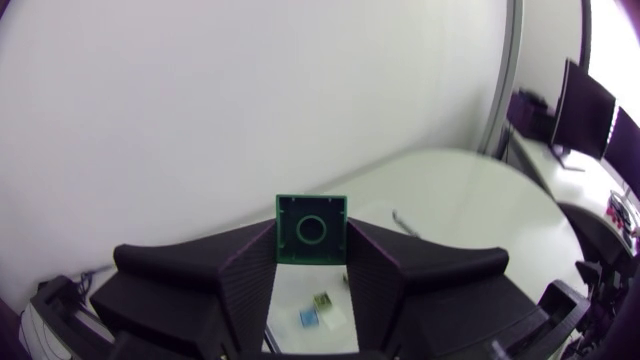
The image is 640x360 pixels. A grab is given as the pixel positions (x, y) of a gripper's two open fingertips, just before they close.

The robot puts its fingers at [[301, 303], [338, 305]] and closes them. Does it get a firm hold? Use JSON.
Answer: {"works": true}

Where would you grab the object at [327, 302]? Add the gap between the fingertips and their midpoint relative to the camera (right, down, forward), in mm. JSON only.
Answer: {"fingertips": [[295, 312], [337, 307]], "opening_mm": 85, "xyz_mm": [12, 296, 386]}

